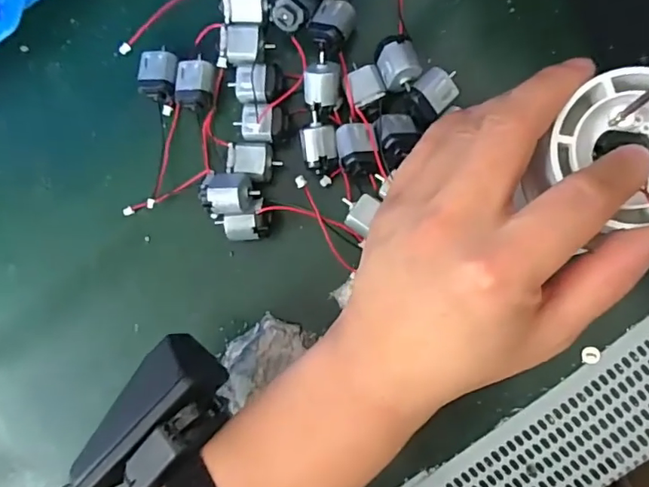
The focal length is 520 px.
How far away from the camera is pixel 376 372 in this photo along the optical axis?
0.614 feet

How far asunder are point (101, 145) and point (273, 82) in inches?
4.01

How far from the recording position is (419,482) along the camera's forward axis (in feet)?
0.845

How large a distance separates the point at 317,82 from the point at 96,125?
0.415 feet

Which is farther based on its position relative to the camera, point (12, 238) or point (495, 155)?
point (12, 238)

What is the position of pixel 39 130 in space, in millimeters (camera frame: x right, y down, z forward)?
(-156, -62, 292)

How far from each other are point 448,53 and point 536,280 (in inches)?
6.08

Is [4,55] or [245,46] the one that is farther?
[4,55]

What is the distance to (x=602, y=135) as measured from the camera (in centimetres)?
17.9

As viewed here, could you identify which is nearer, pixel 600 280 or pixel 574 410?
pixel 600 280

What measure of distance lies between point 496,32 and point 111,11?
0.669ft

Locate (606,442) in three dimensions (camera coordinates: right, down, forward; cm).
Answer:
(13.3, 9.4, 24.3)

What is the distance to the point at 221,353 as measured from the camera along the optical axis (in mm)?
274

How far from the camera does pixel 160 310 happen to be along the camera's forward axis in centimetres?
28.5

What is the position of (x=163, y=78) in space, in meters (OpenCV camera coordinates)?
(-0.081, -0.083, 0.267)

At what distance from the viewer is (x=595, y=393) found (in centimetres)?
24.5

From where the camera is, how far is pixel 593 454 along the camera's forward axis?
0.243 metres

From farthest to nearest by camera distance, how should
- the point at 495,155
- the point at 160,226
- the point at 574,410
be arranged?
the point at 160,226 > the point at 574,410 > the point at 495,155

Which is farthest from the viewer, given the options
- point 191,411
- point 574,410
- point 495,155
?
point 574,410

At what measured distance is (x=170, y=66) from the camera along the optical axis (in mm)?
268

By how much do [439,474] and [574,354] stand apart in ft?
0.290

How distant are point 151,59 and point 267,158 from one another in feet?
0.260

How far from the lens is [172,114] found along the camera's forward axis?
28.2 centimetres
